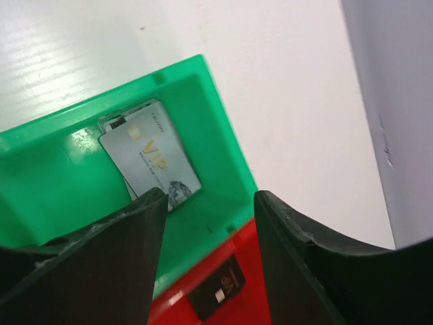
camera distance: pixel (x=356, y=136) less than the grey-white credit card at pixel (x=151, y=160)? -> no
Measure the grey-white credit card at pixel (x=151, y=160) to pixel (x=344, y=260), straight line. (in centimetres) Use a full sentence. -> The distance of the grey-white credit card at pixel (x=151, y=160) from pixel (x=344, y=260) is about 19.2cm.
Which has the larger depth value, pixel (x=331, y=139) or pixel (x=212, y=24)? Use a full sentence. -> For pixel (x=331, y=139) versus pixel (x=212, y=24), the deeper object is pixel (x=331, y=139).
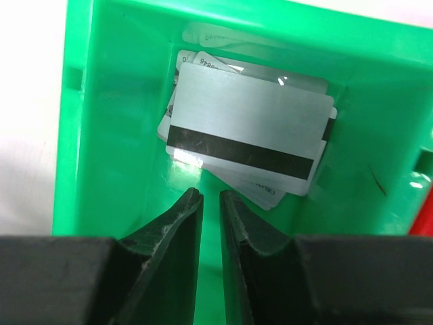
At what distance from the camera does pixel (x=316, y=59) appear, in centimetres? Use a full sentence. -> Pixel (x=316, y=59) lies at roughly 10.5cm from the camera.
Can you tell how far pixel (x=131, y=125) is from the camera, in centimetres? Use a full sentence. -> Pixel (x=131, y=125) is at a depth of 12.9cm.
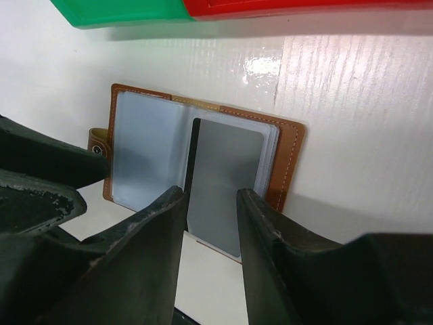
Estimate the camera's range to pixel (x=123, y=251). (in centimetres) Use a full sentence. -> The depth of pixel (x=123, y=251) is 6.0cm.
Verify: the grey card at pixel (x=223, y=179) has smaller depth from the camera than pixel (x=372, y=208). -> no
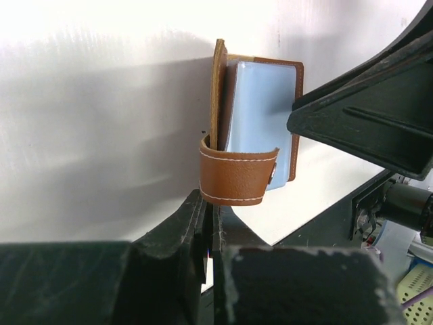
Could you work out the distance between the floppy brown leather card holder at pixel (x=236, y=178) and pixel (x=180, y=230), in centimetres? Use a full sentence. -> Taking depth into account, the floppy brown leather card holder at pixel (x=236, y=178) and pixel (x=180, y=230) are 3.1cm apart.
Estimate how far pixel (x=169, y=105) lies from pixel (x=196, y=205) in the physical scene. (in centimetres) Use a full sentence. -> Going straight from pixel (x=196, y=205) to pixel (x=169, y=105) covers 7.5cm.
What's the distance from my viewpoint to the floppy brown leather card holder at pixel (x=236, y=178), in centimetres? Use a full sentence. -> Seen from the camera, the floppy brown leather card holder at pixel (x=236, y=178) lies at a depth of 10.5cm.
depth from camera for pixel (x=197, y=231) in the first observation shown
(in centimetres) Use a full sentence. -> In camera coordinates, pixel (x=197, y=231) in the first observation shown has a depth of 19.4cm.
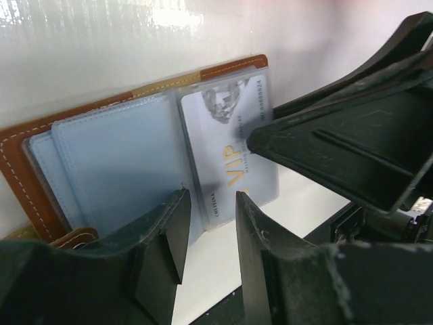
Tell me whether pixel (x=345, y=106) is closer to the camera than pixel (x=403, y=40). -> yes
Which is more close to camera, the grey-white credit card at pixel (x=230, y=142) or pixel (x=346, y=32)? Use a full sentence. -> Looking at the grey-white credit card at pixel (x=230, y=142) and pixel (x=346, y=32), what sits nearer the lens is the grey-white credit card at pixel (x=230, y=142).
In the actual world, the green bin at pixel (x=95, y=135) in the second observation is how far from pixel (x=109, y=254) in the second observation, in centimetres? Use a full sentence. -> Between the green bin at pixel (x=95, y=135) in the second observation and pixel (x=109, y=254) in the second observation, the distance is 8.2cm.
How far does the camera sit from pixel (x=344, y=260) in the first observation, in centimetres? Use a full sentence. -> Pixel (x=344, y=260) in the first observation has a depth from the camera of 4.9cm.
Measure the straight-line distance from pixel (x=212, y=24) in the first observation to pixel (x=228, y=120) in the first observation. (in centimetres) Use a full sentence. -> The distance from pixel (x=212, y=24) in the first observation to pixel (x=228, y=120) in the first observation is 13.5cm.
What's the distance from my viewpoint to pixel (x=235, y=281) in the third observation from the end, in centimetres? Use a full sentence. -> Seen from the camera, pixel (x=235, y=281) in the third observation from the end lies at a depth of 19.6cm.
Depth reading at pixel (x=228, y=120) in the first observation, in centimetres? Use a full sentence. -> Pixel (x=228, y=120) in the first observation has a depth from the camera of 18.0cm.
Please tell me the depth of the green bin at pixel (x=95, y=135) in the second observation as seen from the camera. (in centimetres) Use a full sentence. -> In camera coordinates, the green bin at pixel (x=95, y=135) in the second observation has a depth of 10.3cm.
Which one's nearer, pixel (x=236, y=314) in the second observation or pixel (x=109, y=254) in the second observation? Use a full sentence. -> Of the two, pixel (x=236, y=314) in the second observation and pixel (x=109, y=254) in the second observation, the one nearest the camera is pixel (x=109, y=254) in the second observation.
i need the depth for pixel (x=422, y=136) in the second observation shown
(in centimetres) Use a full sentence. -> From the lens, pixel (x=422, y=136) in the second observation shown is about 8.6cm away.
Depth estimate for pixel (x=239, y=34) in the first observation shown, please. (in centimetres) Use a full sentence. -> Seen from the camera, pixel (x=239, y=34) in the first observation shown lies at a depth of 27.7cm.
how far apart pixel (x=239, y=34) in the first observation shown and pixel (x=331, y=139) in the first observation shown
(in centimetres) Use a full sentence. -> Between pixel (x=239, y=34) in the first observation shown and pixel (x=331, y=139) in the first observation shown, the distance is 19.4cm.
